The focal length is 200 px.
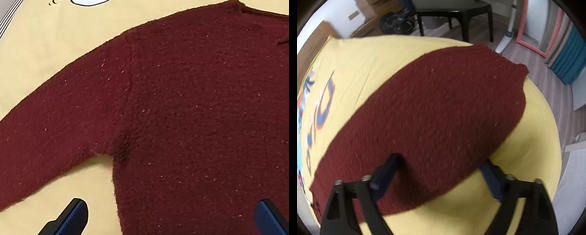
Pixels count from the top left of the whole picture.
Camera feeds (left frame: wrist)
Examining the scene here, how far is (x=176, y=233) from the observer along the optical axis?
166mm

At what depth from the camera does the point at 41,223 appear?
21.2 centimetres

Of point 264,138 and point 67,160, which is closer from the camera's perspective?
point 264,138

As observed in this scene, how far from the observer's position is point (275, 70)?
0.651 ft

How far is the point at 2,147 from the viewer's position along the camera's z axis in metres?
0.270

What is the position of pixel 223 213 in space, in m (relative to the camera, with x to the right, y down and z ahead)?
(0.073, 0.090, 0.160)

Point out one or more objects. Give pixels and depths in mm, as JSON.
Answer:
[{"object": "bed", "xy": [18, 60], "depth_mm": 356}]

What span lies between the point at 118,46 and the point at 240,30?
16.6cm

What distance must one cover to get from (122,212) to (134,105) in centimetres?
11.5

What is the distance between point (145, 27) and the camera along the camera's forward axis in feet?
0.863

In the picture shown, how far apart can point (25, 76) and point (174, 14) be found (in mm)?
281

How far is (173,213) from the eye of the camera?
0.567 feet

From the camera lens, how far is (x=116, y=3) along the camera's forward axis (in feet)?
1.060

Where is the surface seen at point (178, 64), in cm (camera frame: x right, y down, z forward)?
(3.9, -6.3, 22.8)

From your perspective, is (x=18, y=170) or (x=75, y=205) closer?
(x=75, y=205)

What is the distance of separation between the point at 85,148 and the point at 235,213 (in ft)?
0.560

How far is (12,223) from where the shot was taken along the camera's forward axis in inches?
8.92
